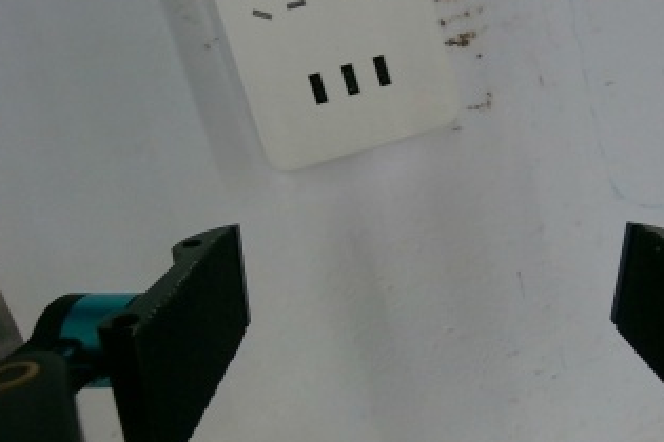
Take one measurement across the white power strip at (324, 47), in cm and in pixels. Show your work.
Physical size: about 8.4 cm
Endpoints: (238, 72), (435, 16)
Apparent size = sqrt((435 - 238)^2 + (72 - 16)^2) = 205 px
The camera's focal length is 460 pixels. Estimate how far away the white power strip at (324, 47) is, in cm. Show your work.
Depth = focal length * physical size / apparent size = 460 * 8.4 / 205 = 18.8 cm
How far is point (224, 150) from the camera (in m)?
0.211
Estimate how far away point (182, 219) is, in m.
0.211
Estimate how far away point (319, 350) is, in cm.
22.6
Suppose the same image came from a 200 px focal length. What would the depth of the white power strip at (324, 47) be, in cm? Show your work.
Depth = focal length * physical size / apparent size = 200 * 8.4 / 205 = 8.2 cm
